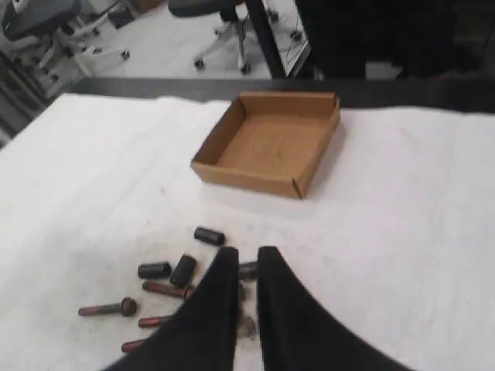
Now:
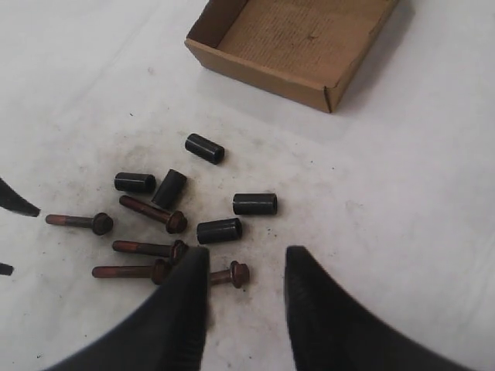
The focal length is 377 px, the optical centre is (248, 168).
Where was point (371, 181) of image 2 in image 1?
[336, 241]
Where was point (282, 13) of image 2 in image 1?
[258, 140]
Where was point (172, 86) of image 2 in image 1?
[180, 197]
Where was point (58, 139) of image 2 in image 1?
[88, 248]
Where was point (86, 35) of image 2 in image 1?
[110, 170]
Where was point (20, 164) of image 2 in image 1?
[54, 273]
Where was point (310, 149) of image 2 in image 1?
[289, 226]
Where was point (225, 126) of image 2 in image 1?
[224, 219]
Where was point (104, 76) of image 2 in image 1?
[126, 197]
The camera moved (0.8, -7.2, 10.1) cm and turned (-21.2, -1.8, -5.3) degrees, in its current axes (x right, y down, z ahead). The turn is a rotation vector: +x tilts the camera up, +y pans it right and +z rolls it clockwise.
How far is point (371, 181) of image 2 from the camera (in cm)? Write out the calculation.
Match in image 1: (336, 241)
Lens distortion: small
With the camera's turn undone = (336, 241) rotated by (21.2, 1.8, 5.3) degrees = (347, 109)
Parallax in y = 109 - 181 = -72 px
Pixels from centre = 109 - 168 = -59 px
Depth = (focal length * move down - pixels from centre * move ahead) / parallax = (377 * (-7.2) - (-59) * 10.1) / (-72) = (-2714.4 - (-595.9)) / (-72) = -2118.5 / (-72) = 29.4 cm
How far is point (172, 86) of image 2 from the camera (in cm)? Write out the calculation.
Match in image 1: (180, 197)
Lens distortion: small
With the camera's turn undone = (180, 197) rotated by (21.2, 1.8, 5.3) degrees = (194, 48)
Parallax in y = 48 - 86 = -38 px
Pixels from centre = 48 - 168 = -120 px
Depth = (focal length * move down - pixels from centre * move ahead) / parallax = (377 * (-7.2) - (-120) * 10.1) / (-38) = (-2714.4 - (-1212)) / (-38) = -1502.4 / (-38) = 39.5 cm
